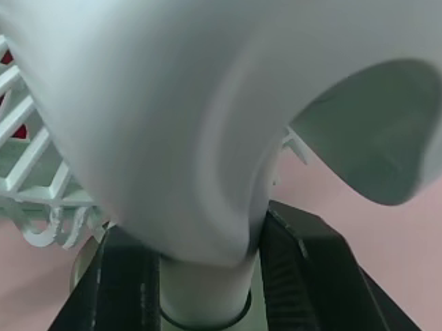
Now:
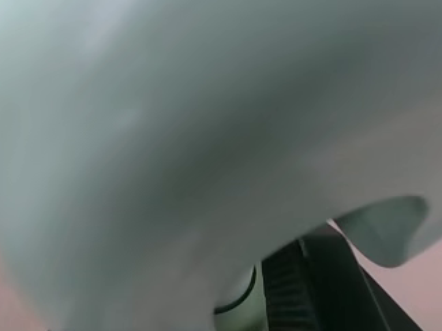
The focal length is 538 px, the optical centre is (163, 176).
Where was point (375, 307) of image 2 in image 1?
on the gripper
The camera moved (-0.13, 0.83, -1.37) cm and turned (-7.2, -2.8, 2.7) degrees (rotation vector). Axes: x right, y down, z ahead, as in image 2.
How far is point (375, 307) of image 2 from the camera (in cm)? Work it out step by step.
In image 1: it moves with the camera, so can't triangulate
Depth ≈ 6.6 cm
